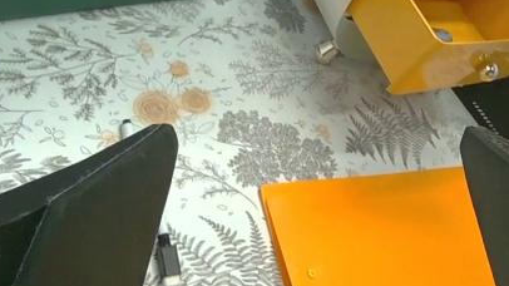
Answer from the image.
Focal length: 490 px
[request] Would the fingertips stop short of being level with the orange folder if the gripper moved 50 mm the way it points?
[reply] Yes
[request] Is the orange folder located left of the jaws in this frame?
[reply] No
